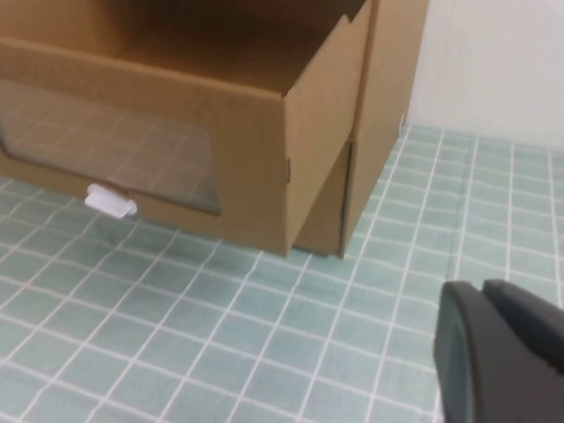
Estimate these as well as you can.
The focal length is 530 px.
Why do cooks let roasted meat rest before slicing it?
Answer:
Resting helps the meat hold on to its juices when it is cut.
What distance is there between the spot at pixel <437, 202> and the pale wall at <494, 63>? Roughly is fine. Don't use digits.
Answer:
twenty-three centimetres
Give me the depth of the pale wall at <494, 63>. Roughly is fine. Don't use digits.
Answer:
seventy-two centimetres
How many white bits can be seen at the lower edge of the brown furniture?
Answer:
One
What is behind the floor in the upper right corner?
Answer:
A pale wall
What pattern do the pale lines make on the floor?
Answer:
A grid of tiles
